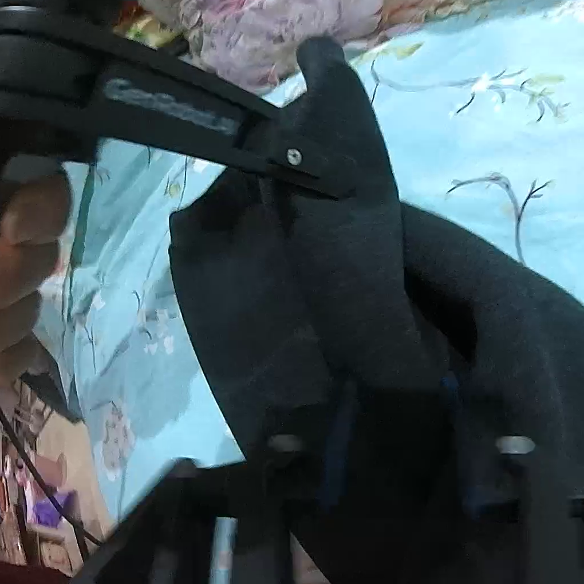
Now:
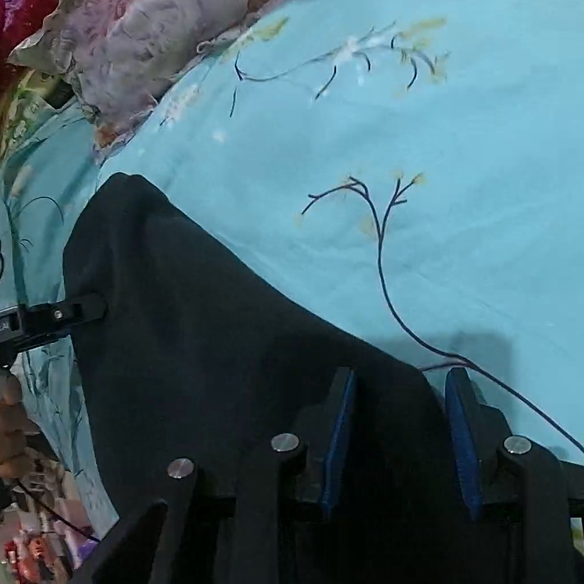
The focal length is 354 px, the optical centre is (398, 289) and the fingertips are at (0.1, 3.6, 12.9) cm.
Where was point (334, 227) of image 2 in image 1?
[477, 206]
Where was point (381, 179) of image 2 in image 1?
[519, 179]
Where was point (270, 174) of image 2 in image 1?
[415, 159]
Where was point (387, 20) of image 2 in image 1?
[516, 67]
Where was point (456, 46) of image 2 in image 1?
[572, 96]
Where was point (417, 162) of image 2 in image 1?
[545, 173]
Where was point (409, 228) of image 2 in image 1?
[542, 216]
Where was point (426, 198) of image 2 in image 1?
[553, 197]
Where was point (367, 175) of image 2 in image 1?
[509, 174]
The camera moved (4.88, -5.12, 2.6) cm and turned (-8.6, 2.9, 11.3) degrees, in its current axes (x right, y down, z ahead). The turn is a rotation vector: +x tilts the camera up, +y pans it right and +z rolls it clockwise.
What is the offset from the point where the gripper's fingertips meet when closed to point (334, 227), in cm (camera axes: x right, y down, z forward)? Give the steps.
In image 1: (477, 206)
Lens distortion: small
With the camera's turn undone = (477, 206) rotated by (8.6, -2.9, -11.3) degrees = (438, 136)
Shift in x = 438 - 334 = 104 px
Pixels from centre = 438 - 398 = 40 px
Depth = (focal length * move right - pixels from centre * move ahead) / shift = (354 * 4.88 - 40 * 2.6) / 104 = (1727.52 - 104) / 104 = 1623.52 / 104 = 15.6 cm
Right of the camera = (x - centre x) * depth / focal length = (334 - 398) * 15.6 / 354 = -2.8 cm
Down from the camera = (y - centre y) * depth / focal length = (227 - 289) * 15.6 / 354 = -2.7 cm
From the fingertips = (right, down, depth) - fingertips = (-2.8, -2.7, 15.6) - (0.1, 3.6, 12.9) = (-2.9, -6.3, 2.7) cm
Between the fingers? no
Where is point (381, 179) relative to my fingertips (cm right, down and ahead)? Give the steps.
In image 1: (519, 179)
Lens distortion: too large to triangulate
Estimated depth ~ 14.6 cm
Right of the camera ~ -0.7 cm
Down from the camera ~ -4.7 cm
From the fingertips = (right, down, depth) - fingertips = (-0.7, -4.7, 14.6) - (0.1, 3.6, 12.9) = (-0.8, -8.3, 1.7) cm
Between the fingers? no
